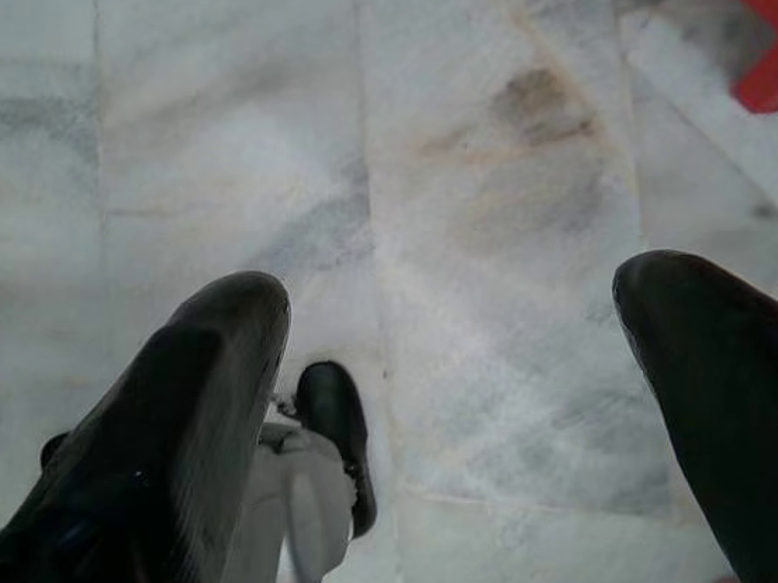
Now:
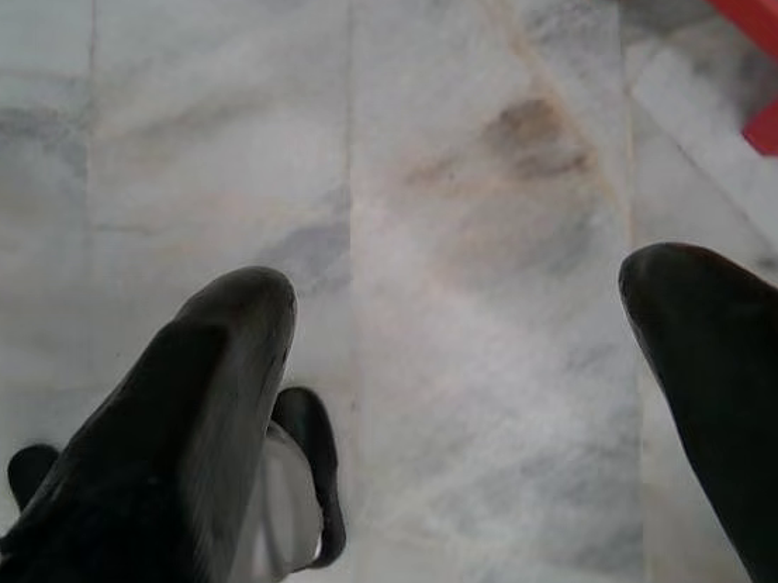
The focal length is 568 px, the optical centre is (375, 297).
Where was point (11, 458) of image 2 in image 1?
[40, 453]
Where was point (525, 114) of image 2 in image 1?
[530, 84]
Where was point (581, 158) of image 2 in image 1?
[586, 122]
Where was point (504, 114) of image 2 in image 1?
[511, 84]
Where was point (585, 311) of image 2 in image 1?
[601, 267]
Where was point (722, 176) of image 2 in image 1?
[715, 133]
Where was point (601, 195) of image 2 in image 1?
[606, 156]
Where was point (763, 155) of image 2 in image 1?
[752, 112]
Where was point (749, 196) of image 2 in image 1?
[741, 150]
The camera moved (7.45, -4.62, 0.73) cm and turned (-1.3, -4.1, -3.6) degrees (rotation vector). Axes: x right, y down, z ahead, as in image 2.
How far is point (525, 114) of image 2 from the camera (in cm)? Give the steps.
In image 1: (530, 84)
Lens distortion: small
With the camera's turn undone = (530, 84) rotated by (1.3, 4.1, 3.6) degrees = (590, 76)
Disparity in x = 590 - 525 = 65 px
Pixels from centre = 590 - 375 = 215 px
Depth = (focal length * move right - pixels from centre * move ahead) / disparity = (568 * 7.45 - 215 * 0.73) / 65 = (4231.6 - 156.95) / 65 = 4074.65 / 65 = 62.7 cm
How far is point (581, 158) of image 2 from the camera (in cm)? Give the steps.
In image 1: (586, 122)
Lens distortion: small
With the camera's turn undone = (586, 122) rotated by (1.3, 4.1, 3.6) degrees = (647, 118)
Disparity in x = 647 - 581 = 66 px
Pixels from centre = 647 - 375 = 272 px
Depth = (focal length * move right - pixels from centre * move ahead) / disparity = (568 * 7.45 - 272 * 0.73) / 66 = (4231.6 - 198.56) / 66 = 4033.04 / 66 = 61.1 cm
